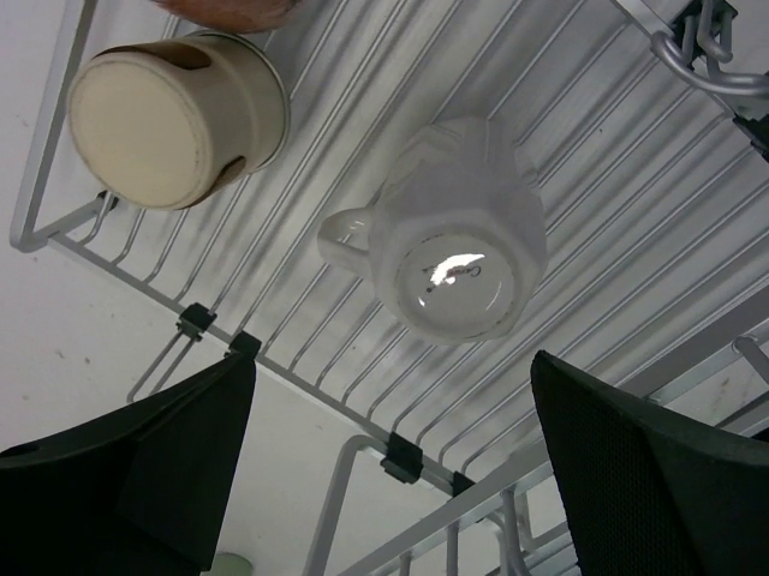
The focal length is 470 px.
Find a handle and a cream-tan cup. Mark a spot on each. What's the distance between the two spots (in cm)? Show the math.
Handle: pixel (345, 225), depth ≈ 26.5 cm
Cream-tan cup: pixel (170, 114), depth ≈ 18.8 cm
Offset in the image plane ≈ 7.1 cm
Depth offset = 26.5 − 18.8 = 7.7 cm
Straight-line distance = √(offset in the image plane² + depth offset²) = √(7.1² + 7.7²) = 10.5 cm
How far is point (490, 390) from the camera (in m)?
0.406
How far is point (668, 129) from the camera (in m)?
0.286
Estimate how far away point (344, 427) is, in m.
0.453
